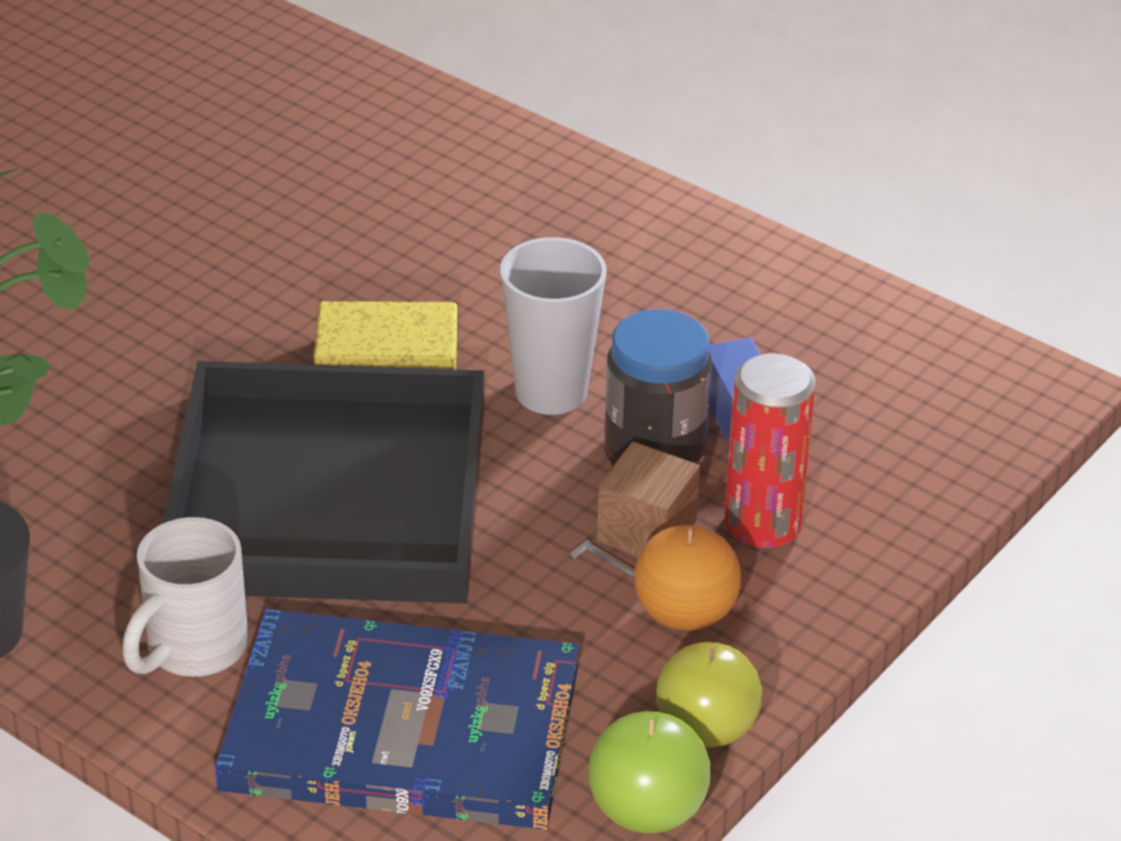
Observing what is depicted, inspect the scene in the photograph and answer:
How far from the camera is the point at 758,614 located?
1.81 m

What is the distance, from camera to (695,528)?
70.08 inches

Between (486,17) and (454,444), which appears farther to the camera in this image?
(486,17)

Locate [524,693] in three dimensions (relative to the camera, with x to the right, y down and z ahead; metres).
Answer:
(-0.023, 0.172, 1.721)

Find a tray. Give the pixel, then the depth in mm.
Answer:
(336,477), 1900 mm

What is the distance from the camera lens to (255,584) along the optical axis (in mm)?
1806

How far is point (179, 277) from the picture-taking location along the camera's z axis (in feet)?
6.81

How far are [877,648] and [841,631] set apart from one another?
2.7 cm

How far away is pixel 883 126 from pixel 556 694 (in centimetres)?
181.3

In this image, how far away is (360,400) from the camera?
6.437 feet

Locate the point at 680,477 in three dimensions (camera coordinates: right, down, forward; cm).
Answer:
(8.0, 3.8, 183.4)

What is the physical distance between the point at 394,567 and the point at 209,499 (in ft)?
0.54

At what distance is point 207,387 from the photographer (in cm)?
195.9

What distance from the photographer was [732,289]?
207.5 cm

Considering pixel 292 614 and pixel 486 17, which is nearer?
pixel 292 614

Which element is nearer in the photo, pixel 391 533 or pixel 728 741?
pixel 728 741

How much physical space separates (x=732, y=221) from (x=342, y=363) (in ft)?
1.19

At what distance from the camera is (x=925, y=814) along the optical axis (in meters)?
2.54

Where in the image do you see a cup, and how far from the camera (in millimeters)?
[552,320], 1892 millimeters
